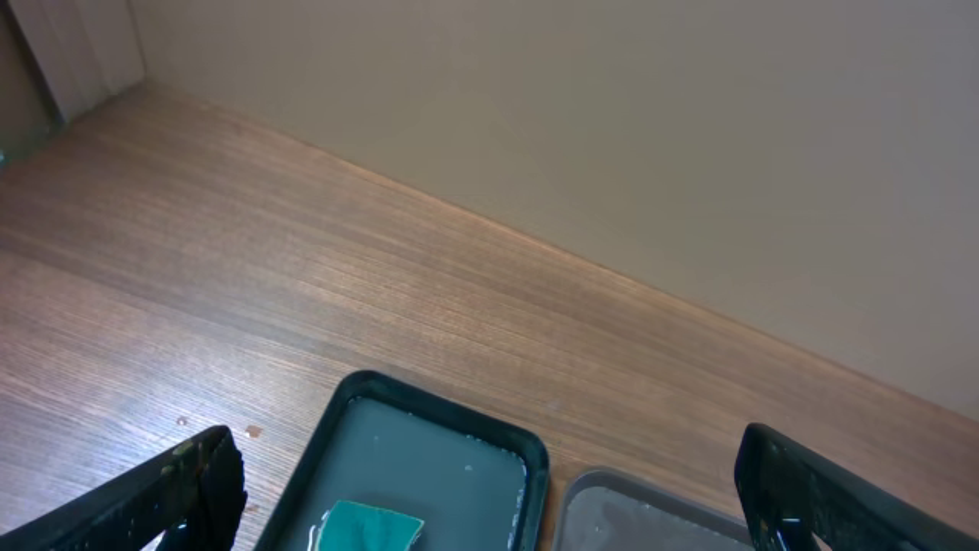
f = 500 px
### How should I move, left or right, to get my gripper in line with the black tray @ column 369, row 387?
Left

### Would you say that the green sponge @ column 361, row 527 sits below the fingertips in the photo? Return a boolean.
True

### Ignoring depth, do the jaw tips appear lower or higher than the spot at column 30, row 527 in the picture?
Higher

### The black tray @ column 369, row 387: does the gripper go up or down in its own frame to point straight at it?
Down

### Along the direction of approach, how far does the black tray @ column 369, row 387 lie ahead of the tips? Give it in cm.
27.7 cm

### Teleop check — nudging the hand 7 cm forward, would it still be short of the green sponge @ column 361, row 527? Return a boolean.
True

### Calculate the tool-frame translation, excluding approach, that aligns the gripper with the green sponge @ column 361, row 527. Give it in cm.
9.1 cm left; 24.4 cm down

